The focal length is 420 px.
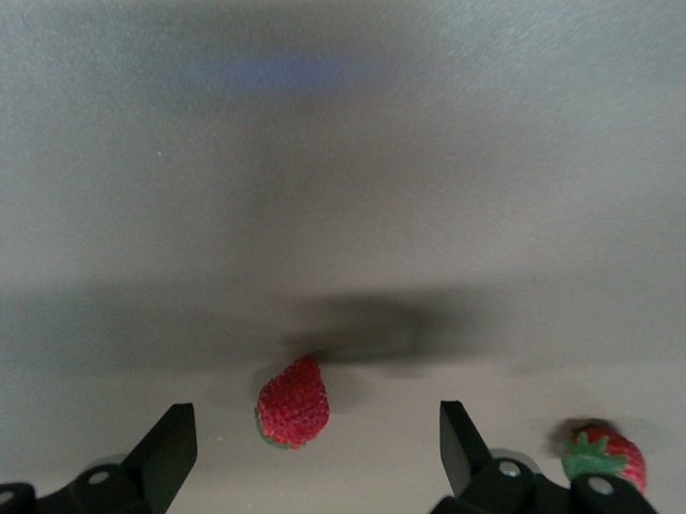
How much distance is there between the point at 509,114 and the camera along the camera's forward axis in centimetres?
12.6

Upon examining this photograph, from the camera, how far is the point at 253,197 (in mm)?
145

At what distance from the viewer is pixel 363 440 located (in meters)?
0.21

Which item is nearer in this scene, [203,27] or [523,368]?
[203,27]

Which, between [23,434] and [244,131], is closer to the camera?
[244,131]

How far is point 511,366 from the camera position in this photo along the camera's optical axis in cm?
17.9

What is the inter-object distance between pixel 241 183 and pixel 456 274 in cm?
8.5

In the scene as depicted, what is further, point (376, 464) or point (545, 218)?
point (376, 464)

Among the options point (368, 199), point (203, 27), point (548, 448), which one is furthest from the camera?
point (548, 448)

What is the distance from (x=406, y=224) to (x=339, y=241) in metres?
0.03

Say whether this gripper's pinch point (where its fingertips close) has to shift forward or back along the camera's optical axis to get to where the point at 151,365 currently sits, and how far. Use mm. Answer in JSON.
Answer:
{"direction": "forward", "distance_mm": 26}

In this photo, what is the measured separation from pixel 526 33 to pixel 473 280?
83 millimetres

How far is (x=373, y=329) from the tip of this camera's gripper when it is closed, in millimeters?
39

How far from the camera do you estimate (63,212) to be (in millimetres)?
152

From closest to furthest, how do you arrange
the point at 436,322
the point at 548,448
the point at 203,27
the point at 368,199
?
the point at 203,27, the point at 368,199, the point at 436,322, the point at 548,448

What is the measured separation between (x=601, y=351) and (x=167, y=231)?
0.593 ft

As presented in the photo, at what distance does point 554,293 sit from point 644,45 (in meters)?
0.09

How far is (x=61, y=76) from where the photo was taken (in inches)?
5.04

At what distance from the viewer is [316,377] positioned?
0.580 feet

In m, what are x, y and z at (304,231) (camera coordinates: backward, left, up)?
(-0.150, 0.015, 0.010)

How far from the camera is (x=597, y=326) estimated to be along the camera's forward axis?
16.5 cm

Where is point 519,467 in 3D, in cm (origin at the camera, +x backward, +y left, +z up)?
(-10.2, -4.3, -5.2)

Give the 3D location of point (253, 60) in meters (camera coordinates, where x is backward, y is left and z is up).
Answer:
(-0.123, 0.027, 0.059)

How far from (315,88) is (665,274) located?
14.2 centimetres

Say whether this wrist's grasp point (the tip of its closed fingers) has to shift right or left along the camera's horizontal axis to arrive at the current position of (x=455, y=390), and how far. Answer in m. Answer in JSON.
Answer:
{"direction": "right", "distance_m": 0.060}

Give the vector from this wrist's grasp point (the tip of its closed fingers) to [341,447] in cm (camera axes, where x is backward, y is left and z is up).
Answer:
(-4.9, -0.9, -3.7)

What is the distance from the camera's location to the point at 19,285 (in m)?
0.17
